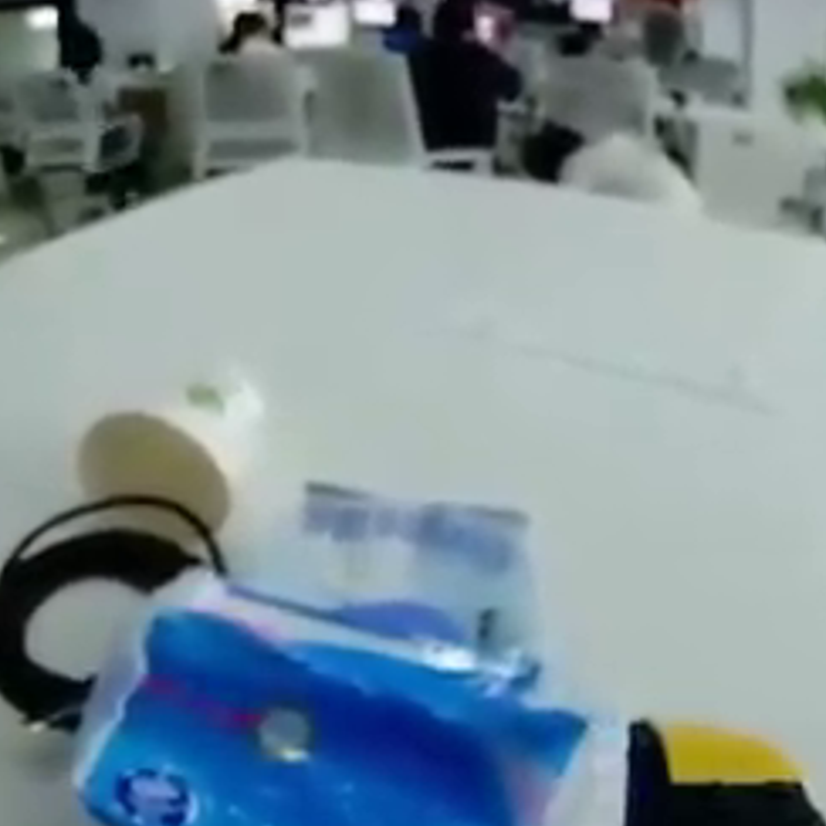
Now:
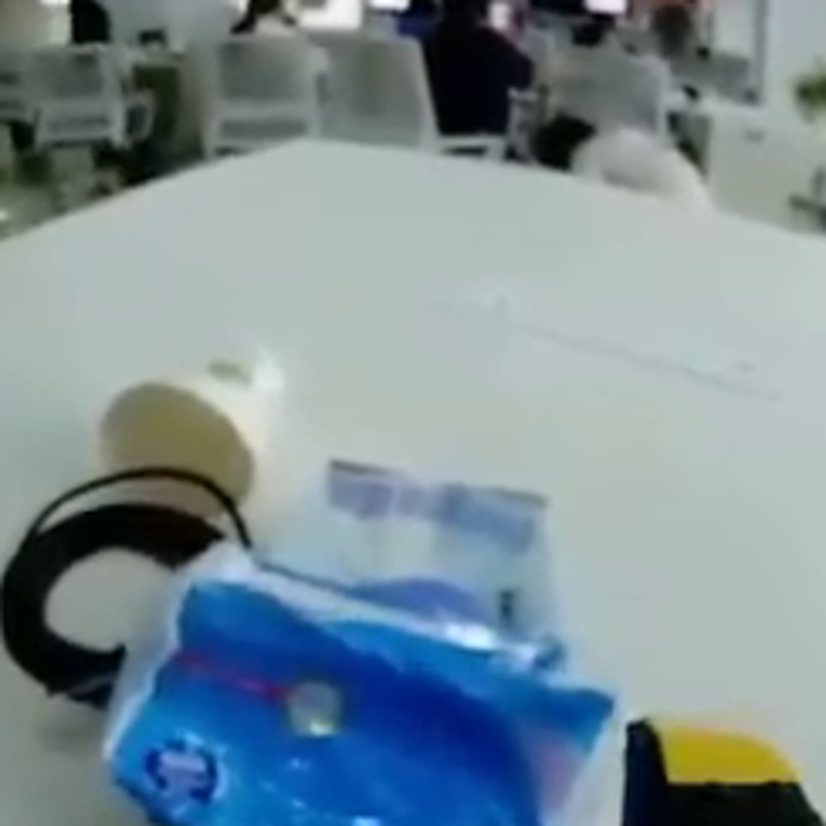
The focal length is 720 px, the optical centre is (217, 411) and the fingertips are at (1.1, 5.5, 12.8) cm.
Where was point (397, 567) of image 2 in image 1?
[374, 589]
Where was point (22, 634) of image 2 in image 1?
[3, 662]
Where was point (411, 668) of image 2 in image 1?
[380, 692]
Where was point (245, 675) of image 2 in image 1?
[214, 702]
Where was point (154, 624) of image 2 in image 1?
[121, 653]
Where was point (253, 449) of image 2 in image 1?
[228, 475]
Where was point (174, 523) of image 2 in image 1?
[150, 549]
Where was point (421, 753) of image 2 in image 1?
[393, 776]
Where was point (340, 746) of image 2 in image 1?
[311, 771]
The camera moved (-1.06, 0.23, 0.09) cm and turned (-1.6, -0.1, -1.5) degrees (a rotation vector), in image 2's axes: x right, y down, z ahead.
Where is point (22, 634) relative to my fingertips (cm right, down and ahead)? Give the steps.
In image 1: (3, 662)
Lens distortion: too large to triangulate
Depth ≈ 26.1 cm
Right of the camera ≈ -7.5 cm
Down from the camera ≈ 8.6 cm
Offset = (right, down, depth) - fingertips = (-7.5, 8.6, 26.1) - (1.1, 5.5, 12.8) = (-8.6, 3.1, 13.3) cm
Between the fingers? no
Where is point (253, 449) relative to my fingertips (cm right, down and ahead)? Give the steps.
In image 1: (228, 475)
Lens distortion: small
Corrected for the turn = (228, 475) rotated by (1.6, 0.1, 1.5) degrees = (228, 455)
Disparity in x = 228 - 253 = -25 px
Pixels from centre = 228 - 217 = 11 px
Depth = (focal length · move right - pixels from centre · move ahead) / disparity = (720 · (-1.06) - 11 · 0.09) / (-25) = (-763.2 - 0.99) / (-25) = -764.19 / (-25) = 30.6 cm
Right of the camera = (x - centre x) · depth / focal length = (253 - 217) · 30.6 / 720 = 1.5 cm
Down from the camera = (y - centre y) · depth / focal length = (449 - 411) · 30.6 / 720 = 1.6 cm
Offset = (right, down, depth) - fingertips = (1.5, 1.6, 30.6) - (1.1, 5.5, 12.8) = (0.4, -3.9, 17.8) cm
Between the fingers? no
